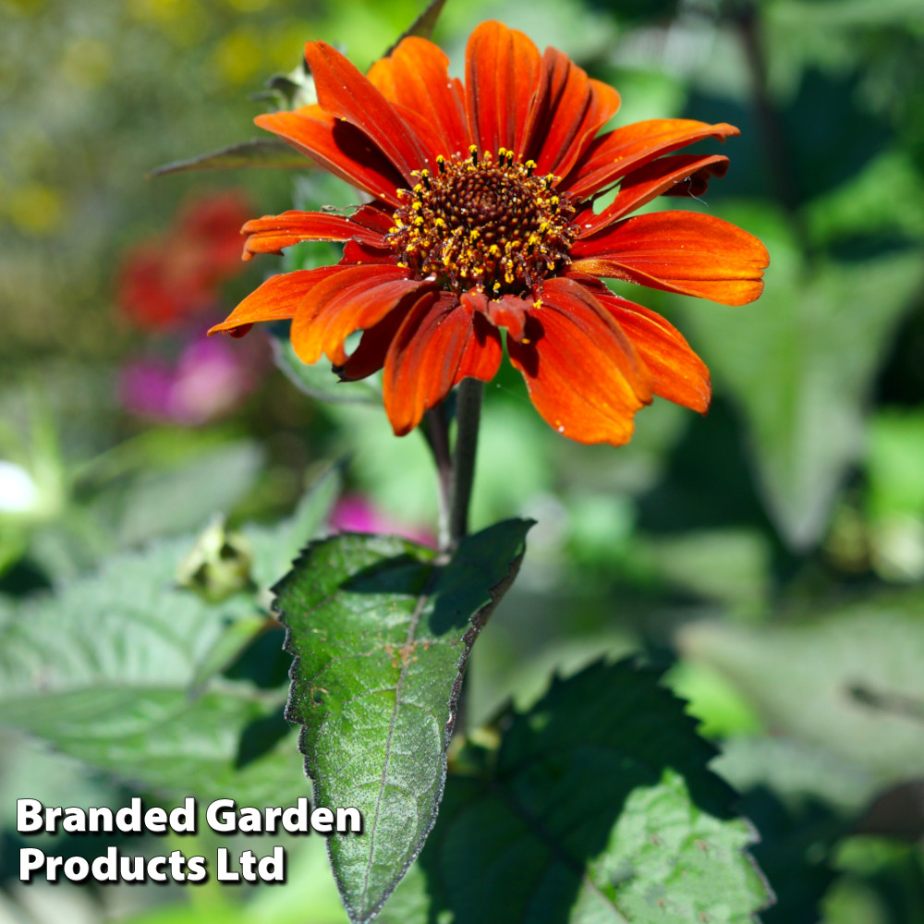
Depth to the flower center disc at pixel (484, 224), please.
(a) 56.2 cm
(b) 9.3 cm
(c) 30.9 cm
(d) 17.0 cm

d

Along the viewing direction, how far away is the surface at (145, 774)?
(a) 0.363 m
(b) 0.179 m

b

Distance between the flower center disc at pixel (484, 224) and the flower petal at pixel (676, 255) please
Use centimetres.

2.7 cm

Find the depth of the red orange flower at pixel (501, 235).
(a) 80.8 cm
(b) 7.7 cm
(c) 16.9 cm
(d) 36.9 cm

c

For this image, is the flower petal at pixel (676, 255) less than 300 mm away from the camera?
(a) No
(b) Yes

b

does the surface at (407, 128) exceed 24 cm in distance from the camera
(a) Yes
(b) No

b

